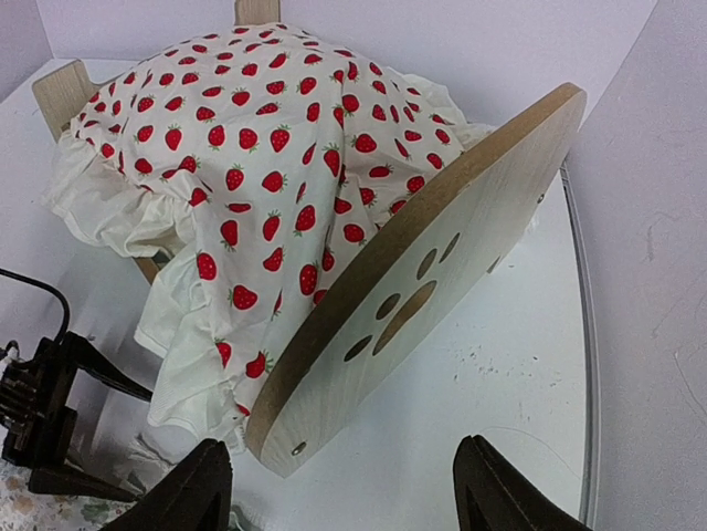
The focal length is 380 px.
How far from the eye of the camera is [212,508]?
0.273 ft

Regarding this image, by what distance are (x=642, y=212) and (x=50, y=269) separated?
734mm

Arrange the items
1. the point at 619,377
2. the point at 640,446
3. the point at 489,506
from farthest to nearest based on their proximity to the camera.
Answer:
the point at 619,377 > the point at 640,446 > the point at 489,506

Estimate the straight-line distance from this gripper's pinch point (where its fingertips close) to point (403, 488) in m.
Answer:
0.260

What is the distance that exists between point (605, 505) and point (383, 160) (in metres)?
0.436

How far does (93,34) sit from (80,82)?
15.68 inches

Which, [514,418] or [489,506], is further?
[514,418]

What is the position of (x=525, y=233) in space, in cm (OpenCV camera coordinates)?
(24.6, -4.4, 48.1)

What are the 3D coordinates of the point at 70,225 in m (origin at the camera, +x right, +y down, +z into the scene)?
(-0.246, -0.037, 0.277)

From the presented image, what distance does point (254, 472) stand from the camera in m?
0.293

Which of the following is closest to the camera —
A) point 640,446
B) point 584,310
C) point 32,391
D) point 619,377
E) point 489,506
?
point 489,506

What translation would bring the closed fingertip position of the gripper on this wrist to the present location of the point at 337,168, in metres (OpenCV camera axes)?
(-0.005, -0.121, 0.172)

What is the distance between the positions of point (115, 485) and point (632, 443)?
1.707ft

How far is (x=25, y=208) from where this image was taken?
0.399 meters

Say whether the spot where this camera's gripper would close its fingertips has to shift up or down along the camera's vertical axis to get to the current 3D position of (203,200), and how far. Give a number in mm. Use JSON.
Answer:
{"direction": "up", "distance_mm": 94}

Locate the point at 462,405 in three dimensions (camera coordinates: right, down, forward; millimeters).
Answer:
(116, 138, 348)

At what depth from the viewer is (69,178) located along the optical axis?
12.33 inches

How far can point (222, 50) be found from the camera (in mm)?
331

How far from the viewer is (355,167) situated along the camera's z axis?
0.970ft

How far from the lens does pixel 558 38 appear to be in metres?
0.447

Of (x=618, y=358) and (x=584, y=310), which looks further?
(x=584, y=310)

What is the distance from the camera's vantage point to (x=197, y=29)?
568mm

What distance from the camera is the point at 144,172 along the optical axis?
260 mm

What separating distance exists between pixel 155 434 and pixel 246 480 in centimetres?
9.5

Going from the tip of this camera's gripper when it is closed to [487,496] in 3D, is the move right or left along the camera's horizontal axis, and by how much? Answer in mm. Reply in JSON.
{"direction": "right", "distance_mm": 34}

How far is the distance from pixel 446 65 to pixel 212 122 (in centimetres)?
45.3

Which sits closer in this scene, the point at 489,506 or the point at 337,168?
the point at 489,506
